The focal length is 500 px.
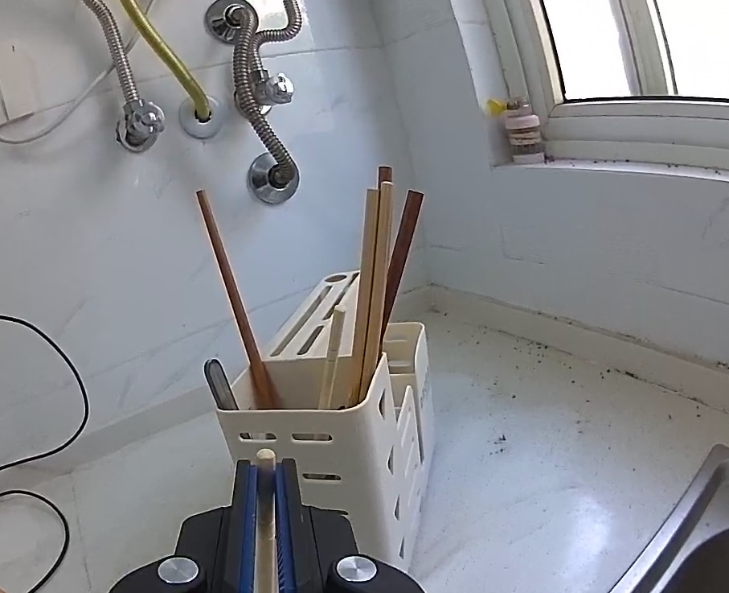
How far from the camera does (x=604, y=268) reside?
19.79 inches

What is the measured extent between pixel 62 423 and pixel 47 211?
0.245 metres

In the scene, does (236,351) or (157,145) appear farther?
(236,351)

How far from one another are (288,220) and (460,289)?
267mm

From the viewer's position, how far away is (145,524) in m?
0.382

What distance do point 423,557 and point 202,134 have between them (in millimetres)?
478

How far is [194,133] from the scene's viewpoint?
515mm

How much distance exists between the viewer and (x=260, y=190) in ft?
1.880

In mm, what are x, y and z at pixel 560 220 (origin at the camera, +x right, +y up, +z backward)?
(227, 90, -533)

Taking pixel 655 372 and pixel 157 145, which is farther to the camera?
pixel 157 145

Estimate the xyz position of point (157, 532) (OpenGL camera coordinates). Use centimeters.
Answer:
(-17.6, -20.6, -37.0)

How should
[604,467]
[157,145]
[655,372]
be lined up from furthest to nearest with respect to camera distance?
[157,145] → [655,372] → [604,467]

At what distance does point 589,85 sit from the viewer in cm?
53.3

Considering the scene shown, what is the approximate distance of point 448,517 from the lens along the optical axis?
352 mm

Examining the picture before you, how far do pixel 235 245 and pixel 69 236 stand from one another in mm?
194

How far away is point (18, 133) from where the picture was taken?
0.401 meters

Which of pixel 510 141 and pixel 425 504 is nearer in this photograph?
pixel 425 504

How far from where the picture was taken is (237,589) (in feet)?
0.226

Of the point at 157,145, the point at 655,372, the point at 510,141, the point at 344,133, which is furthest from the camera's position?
the point at 344,133

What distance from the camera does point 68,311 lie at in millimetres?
467

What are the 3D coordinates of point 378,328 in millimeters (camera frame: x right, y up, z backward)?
(7, -15, -238)

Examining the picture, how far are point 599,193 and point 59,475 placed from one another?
68.2 cm

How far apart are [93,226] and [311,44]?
0.356 meters
